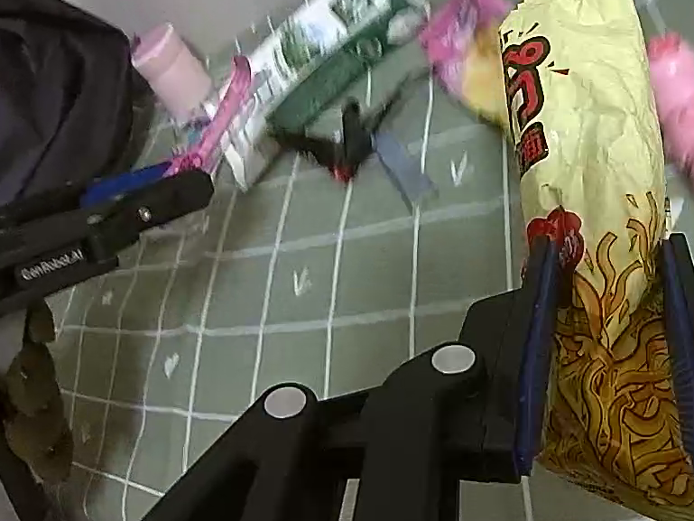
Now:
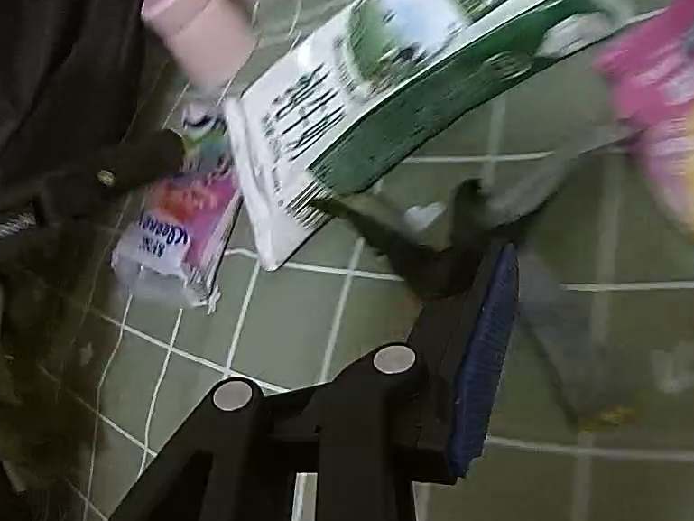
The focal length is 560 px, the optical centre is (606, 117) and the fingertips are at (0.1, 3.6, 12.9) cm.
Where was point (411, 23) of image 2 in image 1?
[315, 34]
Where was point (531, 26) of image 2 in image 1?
[380, 24]
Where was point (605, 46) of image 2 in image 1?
[421, 31]
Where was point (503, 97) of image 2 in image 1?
[372, 71]
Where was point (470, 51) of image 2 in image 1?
[350, 43]
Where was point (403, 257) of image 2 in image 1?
[322, 152]
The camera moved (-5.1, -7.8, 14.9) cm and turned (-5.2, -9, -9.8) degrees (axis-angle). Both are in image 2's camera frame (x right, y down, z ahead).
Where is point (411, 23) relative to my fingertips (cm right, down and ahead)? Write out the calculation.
In image 1: (315, 34)
Lens distortion: too large to triangulate
Depth by eye ~ 19.6 cm
Right of the camera ~ -7.2 cm
Down from the camera ~ -3.5 cm
Offset = (right, down, depth) - fingertips = (-7.2, -3.5, 19.6) - (0.1, 3.6, 12.9) = (-7.3, -7.1, 6.7) cm
Between the fingers? no
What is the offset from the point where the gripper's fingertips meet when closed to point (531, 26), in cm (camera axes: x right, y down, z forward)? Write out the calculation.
In image 1: (380, 24)
Lens distortion: too large to triangulate
Depth by eye ~ 19.2 cm
Right of the camera = (x - centre x) * depth / focal length = (531 - 606) * 19.2 / 560 = -2.6 cm
Down from the camera = (y - centre y) * depth / focal length = (26 - 117) * 19.2 / 560 = -3.1 cm
Offset = (right, down, depth) - fingertips = (-2.6, -3.1, 19.2) - (0.1, 3.6, 12.9) = (-2.7, -6.7, 6.3) cm
Between the fingers? no
